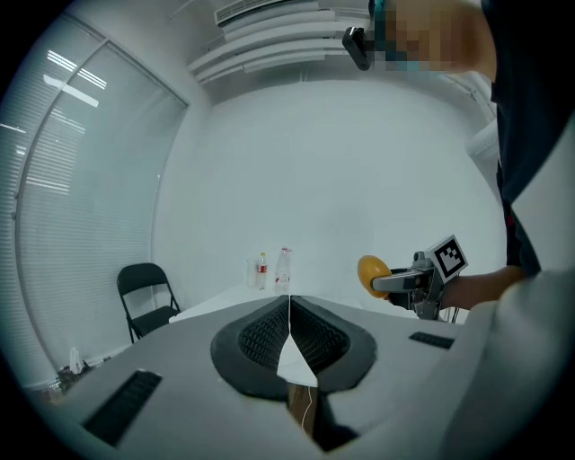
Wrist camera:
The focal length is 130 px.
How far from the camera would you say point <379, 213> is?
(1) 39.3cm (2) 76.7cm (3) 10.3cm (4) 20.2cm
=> 2
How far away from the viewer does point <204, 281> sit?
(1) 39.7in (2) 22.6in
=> 1
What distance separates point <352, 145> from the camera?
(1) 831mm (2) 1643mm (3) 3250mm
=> 1
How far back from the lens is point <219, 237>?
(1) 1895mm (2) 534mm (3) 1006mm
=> 3
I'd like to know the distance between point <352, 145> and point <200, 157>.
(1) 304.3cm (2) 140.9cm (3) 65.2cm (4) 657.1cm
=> 2
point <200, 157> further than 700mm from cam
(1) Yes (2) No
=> 1
